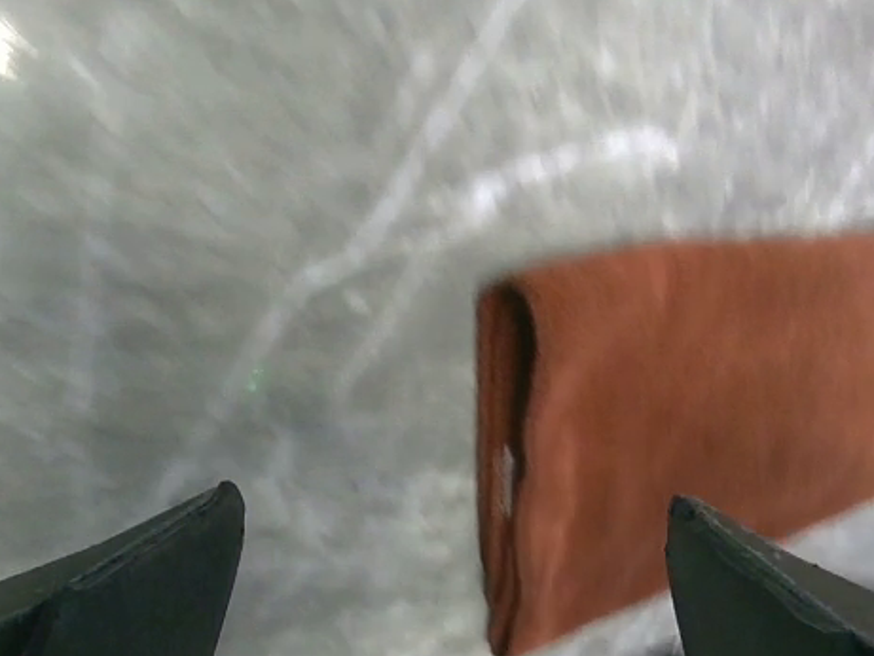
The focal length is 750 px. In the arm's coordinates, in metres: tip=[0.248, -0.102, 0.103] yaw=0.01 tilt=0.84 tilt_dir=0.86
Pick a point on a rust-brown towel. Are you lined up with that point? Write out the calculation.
Rust-brown towel: at (742, 376)
Going straight down, the gripper lands at: (278, 405)
Gap right in the image ≈ 0.207 m
Gap up in the image ≈ -0.016 m, ignoring height (the point only appears above the landing spot because of the viewpoint)
Image right, in the arm's axes = (cos(yaw), sin(yaw)) = (cos(0.01), sin(0.01)) = (1.000, 0.010)
Image up, in the arm's axes = (-sin(yaw), cos(yaw)) = (-0.010, 1.000)
Move = gap right × image right + gap up × image up = 0.207 × (1.000, 0.010) + (-0.016) × (-0.010, 1.000) = (0.207, -0.014) m
Goal = tip + move = (0.248, -0.102) + (0.207, -0.014) = (0.455, -0.116) m
Distance to move = √(0.207² + (-0.014)²) = 0.207 m
Lined up (within 0.02 m)? 0.207 ≥ 0.02, so no
